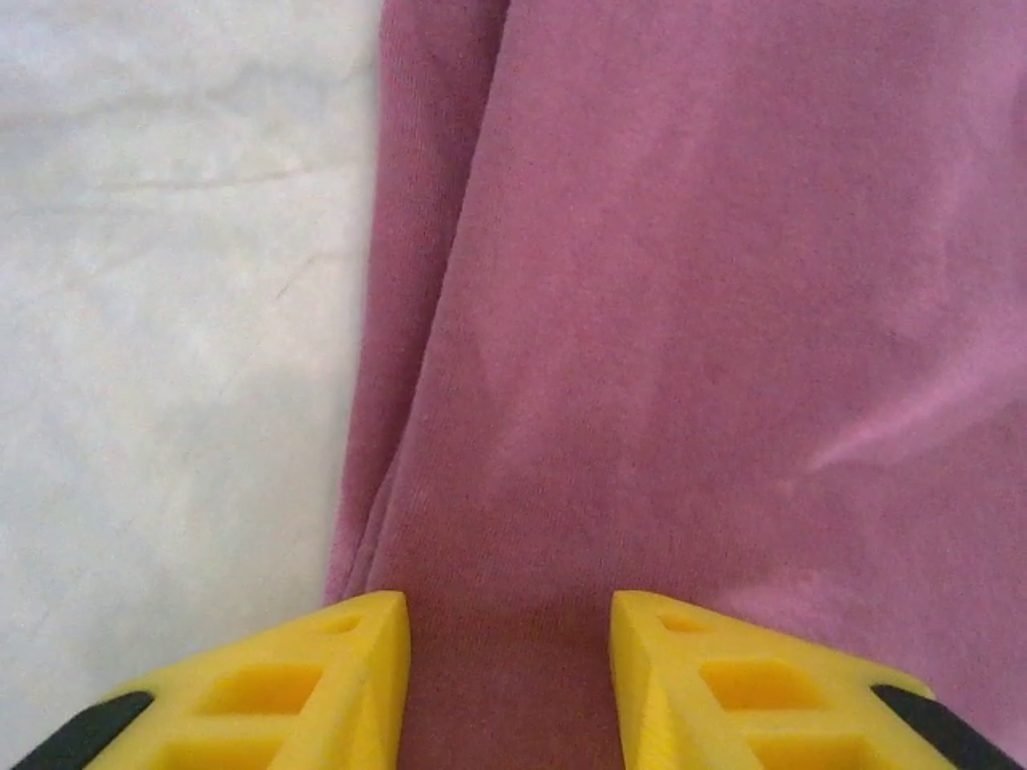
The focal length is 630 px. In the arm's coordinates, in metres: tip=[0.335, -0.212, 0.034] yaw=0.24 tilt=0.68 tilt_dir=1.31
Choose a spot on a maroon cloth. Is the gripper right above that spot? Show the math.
Maroon cloth: at (697, 329)
Spot straight below the gripper: (506, 623)
Error right in the image ≈ 0.036 m
Error up in the image ≈ 0.047 m
Image right, in the arm's axes = (cos(yaw), sin(yaw)) = (cos(0.24), sin(0.24)) = (0.971, 0.238)
Image up, in the arm's axes = (-sin(yaw), cos(yaw)) = (-0.238, 0.971)
Move = error right * image right + error up * image up = 0.036 * (0.971, 0.238) + 0.047 * (-0.238, 0.971) = (0.024, 0.054) m
Goal = tip + move = (0.335, -0.212) + (0.024, 0.054) = (0.359, -0.158) m
Length of the move = sqrt(0.024^2 + 0.054^2) = 0.059 m
Lined up (within 0.02 m)? 0.059 >= 0.02, so no
